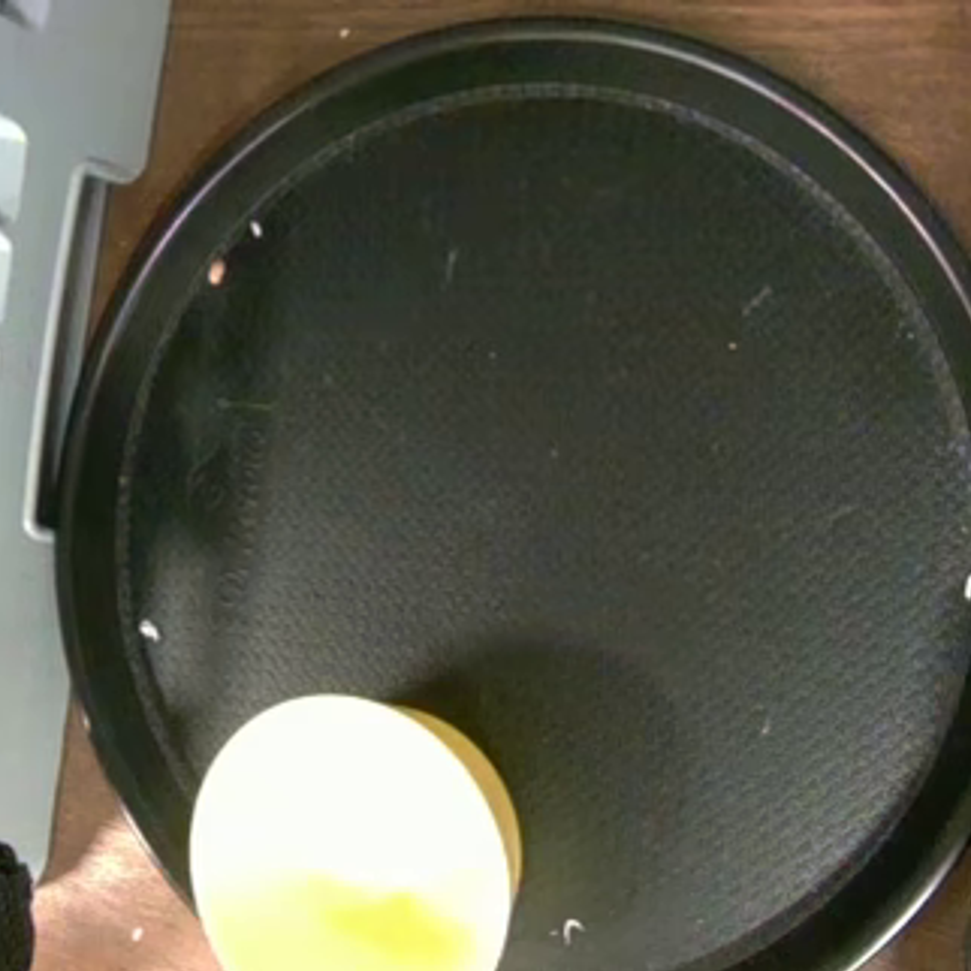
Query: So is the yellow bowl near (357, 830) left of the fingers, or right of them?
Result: Easy: left.
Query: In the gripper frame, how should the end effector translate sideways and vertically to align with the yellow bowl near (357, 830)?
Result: Move the gripper 0.051 meters to the left and 0.178 meters down.
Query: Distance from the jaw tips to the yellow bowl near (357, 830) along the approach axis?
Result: 0.213 meters.
